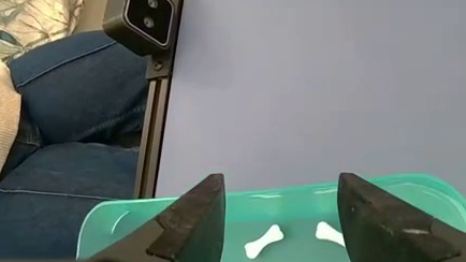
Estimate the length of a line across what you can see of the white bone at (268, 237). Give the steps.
True size ≈ 2.6 cm
Edges: (246, 253), (281, 229)
Apparent size = √((281 − 246)² + (253 − 229)²) = 42 px
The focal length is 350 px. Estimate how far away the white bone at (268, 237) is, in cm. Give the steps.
Distance from the camera = focal length × true size ÷ apparent size = 350 × 2.6 ÷ 42 = 21.7 cm
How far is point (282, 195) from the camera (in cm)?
17.7
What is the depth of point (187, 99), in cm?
27.7
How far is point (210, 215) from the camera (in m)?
0.080
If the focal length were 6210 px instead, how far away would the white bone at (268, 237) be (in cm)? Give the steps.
Distance from the camera = focal length × true size ÷ apparent size = 6210 × 2.6 ÷ 42 = 384.4 cm
